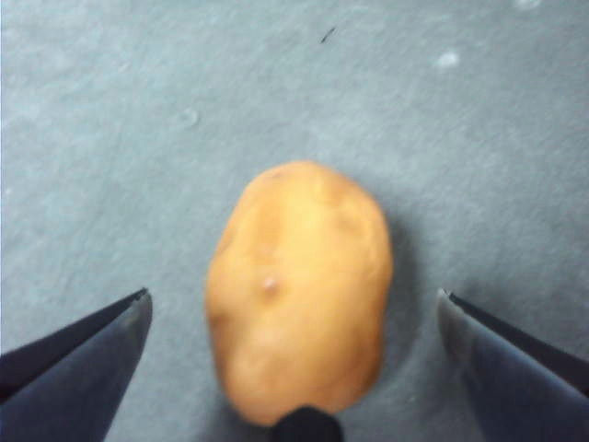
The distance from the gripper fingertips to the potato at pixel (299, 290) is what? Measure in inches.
0.5 inches
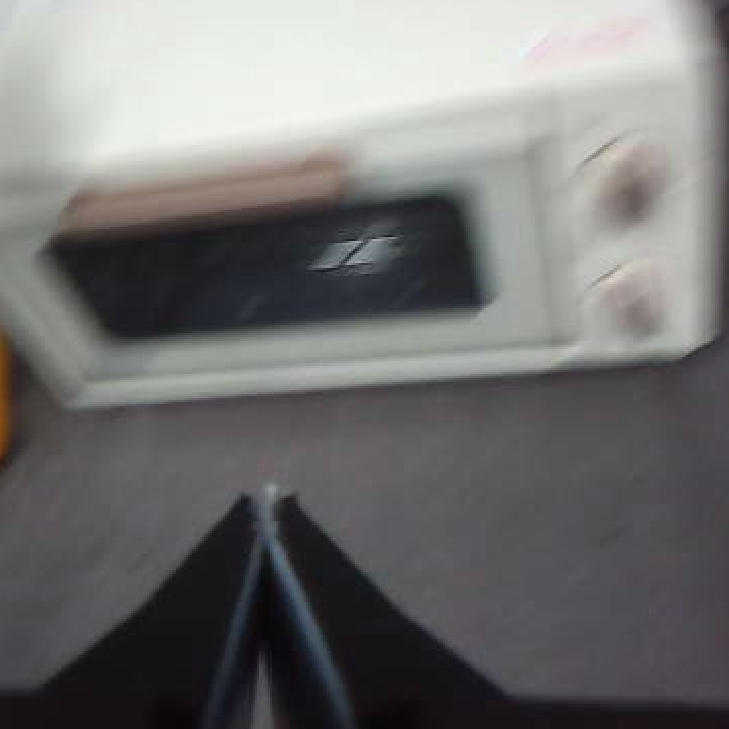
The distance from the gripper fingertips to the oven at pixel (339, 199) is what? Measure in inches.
10.8 inches
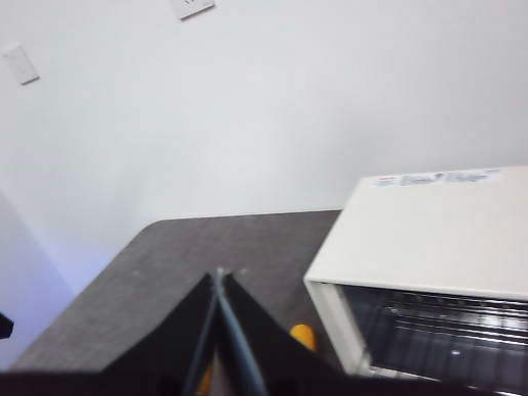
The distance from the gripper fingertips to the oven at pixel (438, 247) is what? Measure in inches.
15.6 inches
